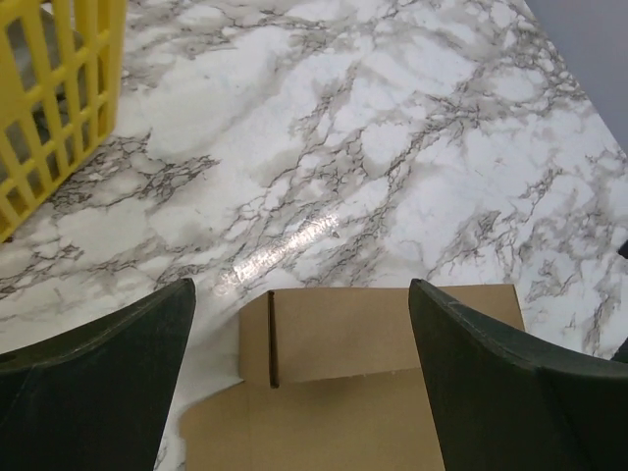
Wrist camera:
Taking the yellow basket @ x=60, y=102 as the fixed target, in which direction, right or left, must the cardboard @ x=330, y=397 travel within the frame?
left
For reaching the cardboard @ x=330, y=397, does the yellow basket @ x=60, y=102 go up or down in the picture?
down
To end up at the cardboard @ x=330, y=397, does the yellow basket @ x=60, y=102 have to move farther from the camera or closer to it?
farther
